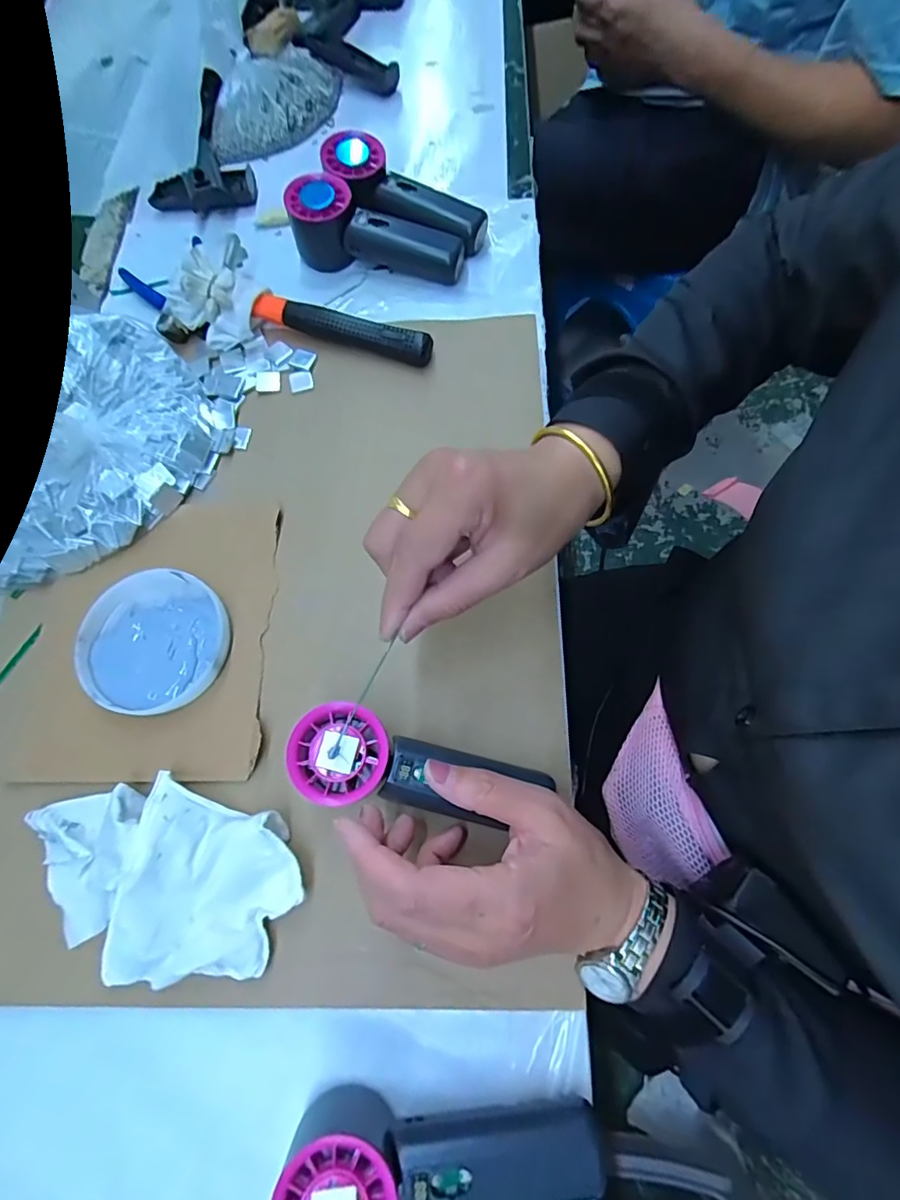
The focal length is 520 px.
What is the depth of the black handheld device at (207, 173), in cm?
53.3
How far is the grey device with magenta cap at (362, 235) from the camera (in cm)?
46.2
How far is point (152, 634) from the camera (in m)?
0.358
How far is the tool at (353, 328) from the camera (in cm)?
44.7
